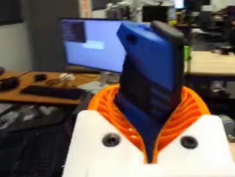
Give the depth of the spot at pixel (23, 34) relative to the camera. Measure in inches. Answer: The spot at pixel (23, 34) sits about 114.3 inches away.
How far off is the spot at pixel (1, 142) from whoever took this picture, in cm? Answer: Depth: 97.0 centimetres.
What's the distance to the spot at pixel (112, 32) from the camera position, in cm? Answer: Approximately 149.3 centimetres.
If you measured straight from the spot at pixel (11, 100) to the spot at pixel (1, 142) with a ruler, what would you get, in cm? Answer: Around 59.9 centimetres.
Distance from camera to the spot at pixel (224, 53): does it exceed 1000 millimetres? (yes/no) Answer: Yes
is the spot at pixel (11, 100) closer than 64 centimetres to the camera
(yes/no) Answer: No
